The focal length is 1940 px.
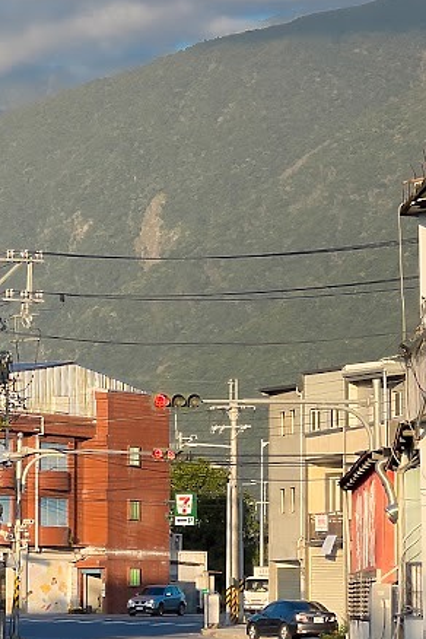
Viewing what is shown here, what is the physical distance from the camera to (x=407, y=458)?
37462 millimetres

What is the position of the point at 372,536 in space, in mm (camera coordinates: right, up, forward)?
(3742, -5072, 45795)

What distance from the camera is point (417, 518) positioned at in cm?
3685

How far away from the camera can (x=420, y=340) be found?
35.7 metres

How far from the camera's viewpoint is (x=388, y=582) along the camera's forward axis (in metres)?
42.2

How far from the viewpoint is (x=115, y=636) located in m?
76.0

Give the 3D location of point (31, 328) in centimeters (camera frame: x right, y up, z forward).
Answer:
(-744, -39, 7932)

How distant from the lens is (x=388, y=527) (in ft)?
142

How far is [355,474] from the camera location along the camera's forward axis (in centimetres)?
4821

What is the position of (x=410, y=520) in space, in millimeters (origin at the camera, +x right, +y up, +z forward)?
(3785, -3837, 37420)

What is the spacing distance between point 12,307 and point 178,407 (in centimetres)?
899

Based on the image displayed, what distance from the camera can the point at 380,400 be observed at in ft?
224

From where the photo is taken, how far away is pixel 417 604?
119 ft
